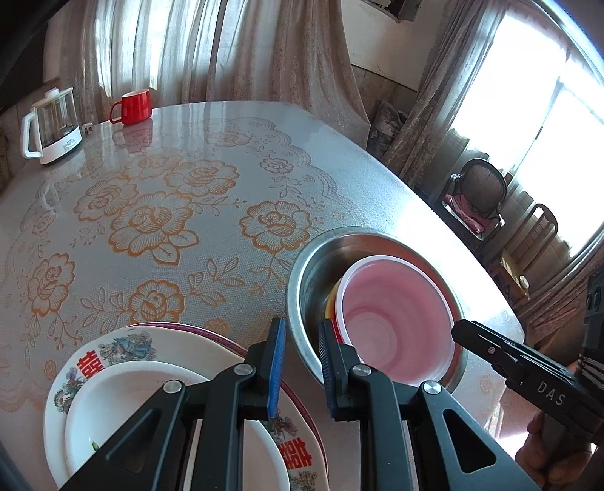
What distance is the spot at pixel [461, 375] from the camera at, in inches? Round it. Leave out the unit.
6

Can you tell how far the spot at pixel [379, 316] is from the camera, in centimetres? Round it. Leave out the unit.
22

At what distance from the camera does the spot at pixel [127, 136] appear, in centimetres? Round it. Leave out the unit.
36

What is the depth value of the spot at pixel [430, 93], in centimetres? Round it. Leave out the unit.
147

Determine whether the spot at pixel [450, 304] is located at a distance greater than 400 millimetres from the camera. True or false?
False.

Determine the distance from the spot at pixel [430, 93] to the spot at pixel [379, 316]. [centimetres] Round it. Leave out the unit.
237

